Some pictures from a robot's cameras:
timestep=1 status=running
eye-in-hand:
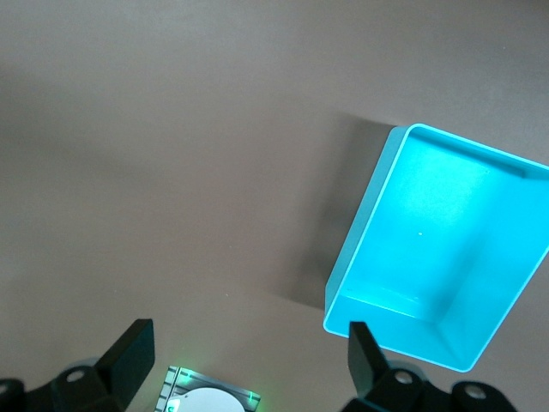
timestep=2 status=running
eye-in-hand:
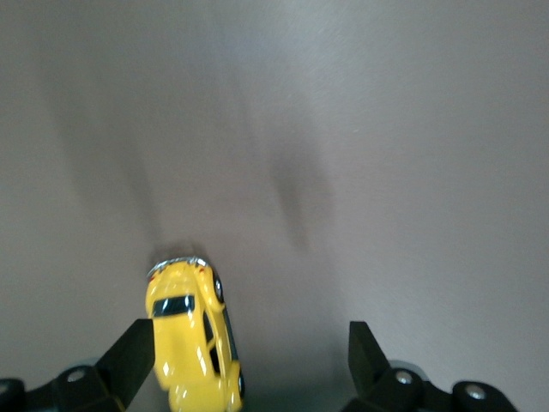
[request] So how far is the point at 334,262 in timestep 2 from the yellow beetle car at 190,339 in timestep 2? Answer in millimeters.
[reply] 100
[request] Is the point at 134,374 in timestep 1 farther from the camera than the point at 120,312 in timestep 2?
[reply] No
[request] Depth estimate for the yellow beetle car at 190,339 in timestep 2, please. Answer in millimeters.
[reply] 190
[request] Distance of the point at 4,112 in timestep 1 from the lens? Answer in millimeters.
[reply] 528
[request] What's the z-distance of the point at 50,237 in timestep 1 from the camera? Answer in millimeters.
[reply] 593
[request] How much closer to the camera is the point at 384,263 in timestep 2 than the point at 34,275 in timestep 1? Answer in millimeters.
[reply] 404
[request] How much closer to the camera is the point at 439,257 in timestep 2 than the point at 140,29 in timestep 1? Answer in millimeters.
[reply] 265
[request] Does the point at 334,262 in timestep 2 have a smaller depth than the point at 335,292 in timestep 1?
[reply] Yes
